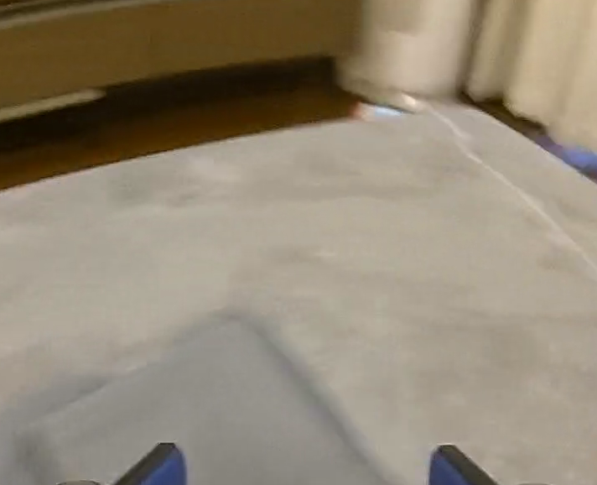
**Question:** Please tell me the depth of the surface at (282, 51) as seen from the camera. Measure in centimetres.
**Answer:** 164.7

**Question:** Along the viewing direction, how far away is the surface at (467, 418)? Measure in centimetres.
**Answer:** 32.4

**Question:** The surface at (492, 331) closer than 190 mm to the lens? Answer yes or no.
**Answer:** no

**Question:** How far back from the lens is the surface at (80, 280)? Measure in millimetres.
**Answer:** 401

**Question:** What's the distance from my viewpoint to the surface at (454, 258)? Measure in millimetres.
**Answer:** 448

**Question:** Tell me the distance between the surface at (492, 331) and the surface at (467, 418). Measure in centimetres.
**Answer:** 7.7

